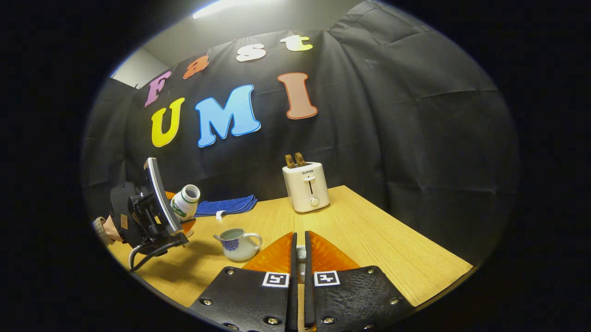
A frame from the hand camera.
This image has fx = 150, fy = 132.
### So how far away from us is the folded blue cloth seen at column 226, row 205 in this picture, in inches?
22.6

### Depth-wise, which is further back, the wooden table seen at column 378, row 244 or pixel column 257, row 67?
pixel column 257, row 67

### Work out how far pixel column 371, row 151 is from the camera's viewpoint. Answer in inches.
23.3

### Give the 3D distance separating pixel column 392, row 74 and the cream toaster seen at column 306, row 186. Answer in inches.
26.8

